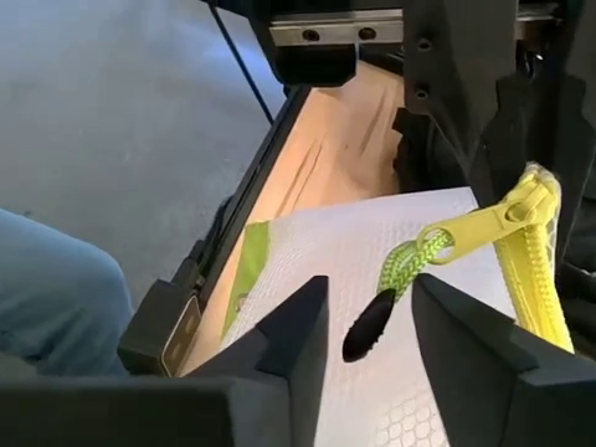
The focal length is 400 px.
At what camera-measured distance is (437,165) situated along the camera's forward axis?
34.7 centimetres

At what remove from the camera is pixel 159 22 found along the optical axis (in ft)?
5.426

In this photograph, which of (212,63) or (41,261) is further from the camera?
(212,63)

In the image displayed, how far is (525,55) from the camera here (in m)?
0.113

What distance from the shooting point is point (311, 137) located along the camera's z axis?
41.9cm

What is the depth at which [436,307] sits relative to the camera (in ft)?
0.273

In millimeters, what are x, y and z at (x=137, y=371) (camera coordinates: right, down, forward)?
(-91, 85, 239)

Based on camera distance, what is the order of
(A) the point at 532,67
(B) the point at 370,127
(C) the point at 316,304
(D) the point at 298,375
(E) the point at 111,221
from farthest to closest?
(E) the point at 111,221 → (B) the point at 370,127 → (A) the point at 532,67 → (C) the point at 316,304 → (D) the point at 298,375

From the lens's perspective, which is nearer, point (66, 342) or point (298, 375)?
point (298, 375)

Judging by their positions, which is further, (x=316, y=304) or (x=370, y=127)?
(x=370, y=127)

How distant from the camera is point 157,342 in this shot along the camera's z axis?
0.226 meters

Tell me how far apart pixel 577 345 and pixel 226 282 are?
0.280m

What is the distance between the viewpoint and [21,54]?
1415 mm

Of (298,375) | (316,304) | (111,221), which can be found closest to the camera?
(298,375)

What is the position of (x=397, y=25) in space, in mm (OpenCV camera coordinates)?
(34, -67, 132)

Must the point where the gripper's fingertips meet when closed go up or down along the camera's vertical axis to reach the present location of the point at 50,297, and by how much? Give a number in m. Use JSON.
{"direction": "down", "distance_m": 0.063}

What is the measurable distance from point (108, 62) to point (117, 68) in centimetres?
4.5

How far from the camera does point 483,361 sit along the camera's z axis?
6.3 centimetres

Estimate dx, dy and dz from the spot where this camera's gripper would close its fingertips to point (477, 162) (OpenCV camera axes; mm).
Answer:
(29, -36, 1)

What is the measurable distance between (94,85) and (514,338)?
1.575m

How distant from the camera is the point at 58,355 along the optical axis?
1.626 feet

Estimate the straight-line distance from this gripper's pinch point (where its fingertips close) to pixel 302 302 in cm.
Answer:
3.1

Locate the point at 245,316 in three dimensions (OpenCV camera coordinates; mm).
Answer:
(-37, 66, 293)

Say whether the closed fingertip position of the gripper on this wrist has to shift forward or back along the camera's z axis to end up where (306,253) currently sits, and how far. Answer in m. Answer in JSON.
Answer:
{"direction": "forward", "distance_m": 0.199}

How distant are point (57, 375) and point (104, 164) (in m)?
0.833

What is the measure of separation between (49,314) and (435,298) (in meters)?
0.502

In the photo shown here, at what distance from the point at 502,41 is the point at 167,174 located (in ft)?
3.993
